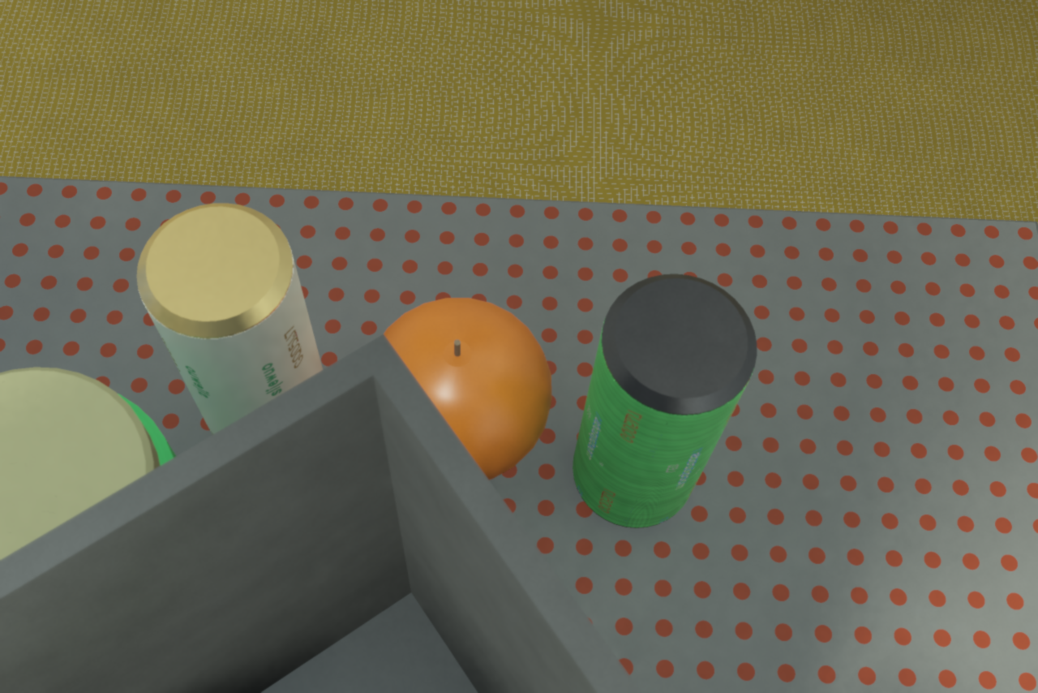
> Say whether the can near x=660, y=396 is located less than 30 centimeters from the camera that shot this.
No.
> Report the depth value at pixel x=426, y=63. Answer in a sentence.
The camera is 175.3 centimeters from pixel x=426, y=63.
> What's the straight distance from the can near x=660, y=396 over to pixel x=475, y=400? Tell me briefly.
roughly 9.3 centimeters
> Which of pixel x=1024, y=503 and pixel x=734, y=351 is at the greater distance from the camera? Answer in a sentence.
It would be pixel x=1024, y=503.
